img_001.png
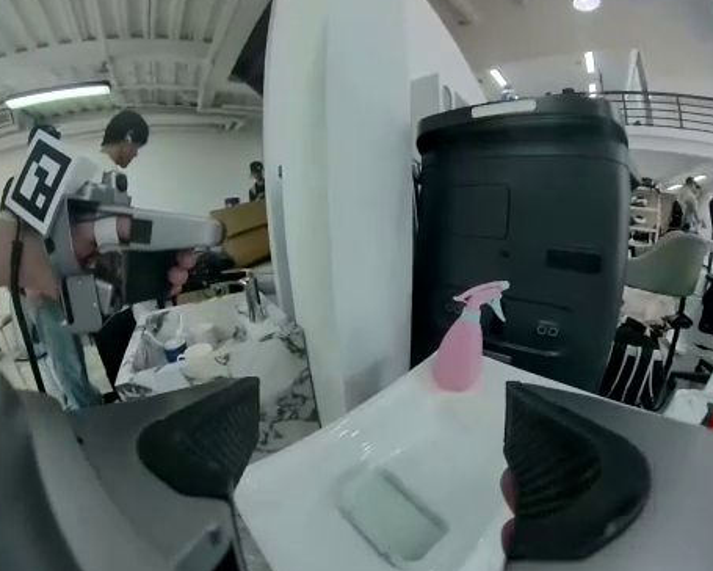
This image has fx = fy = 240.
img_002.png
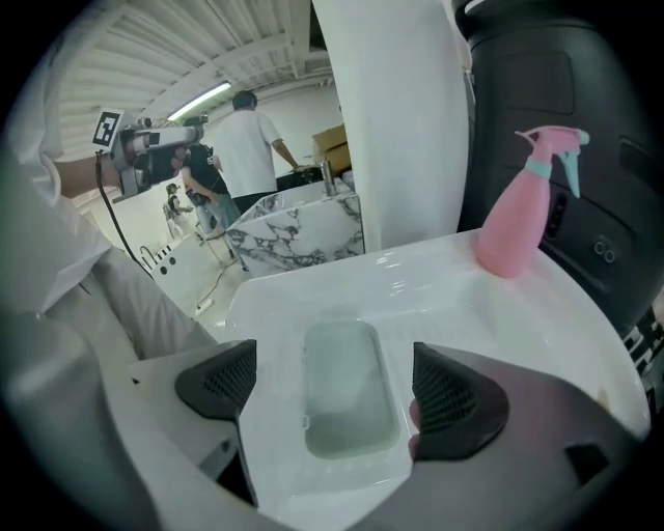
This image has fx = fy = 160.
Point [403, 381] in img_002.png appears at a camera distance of 128 millimetres.
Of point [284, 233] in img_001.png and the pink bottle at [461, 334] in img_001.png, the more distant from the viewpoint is point [284, 233] in img_001.png.
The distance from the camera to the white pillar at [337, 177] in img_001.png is 415 millimetres.
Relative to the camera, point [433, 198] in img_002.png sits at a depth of 319 millimetres.
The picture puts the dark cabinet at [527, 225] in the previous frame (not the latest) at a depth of 412 millimetres.
